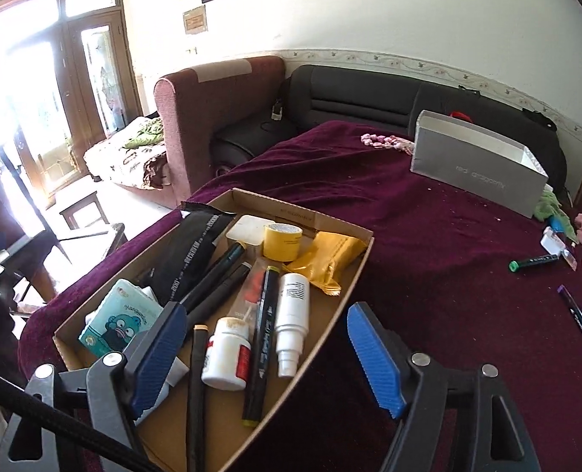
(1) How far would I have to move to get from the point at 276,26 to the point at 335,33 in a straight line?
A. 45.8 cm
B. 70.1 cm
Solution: A.
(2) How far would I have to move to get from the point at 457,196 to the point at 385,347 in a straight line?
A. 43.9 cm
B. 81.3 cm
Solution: A.
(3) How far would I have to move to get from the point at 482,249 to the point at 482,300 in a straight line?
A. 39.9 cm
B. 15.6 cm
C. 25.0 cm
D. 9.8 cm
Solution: D.
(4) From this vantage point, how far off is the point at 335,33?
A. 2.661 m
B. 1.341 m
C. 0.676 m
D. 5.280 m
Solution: B.
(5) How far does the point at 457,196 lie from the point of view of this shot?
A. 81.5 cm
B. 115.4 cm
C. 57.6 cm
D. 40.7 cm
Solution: D.
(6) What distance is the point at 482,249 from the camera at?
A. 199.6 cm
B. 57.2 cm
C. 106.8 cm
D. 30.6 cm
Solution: D.
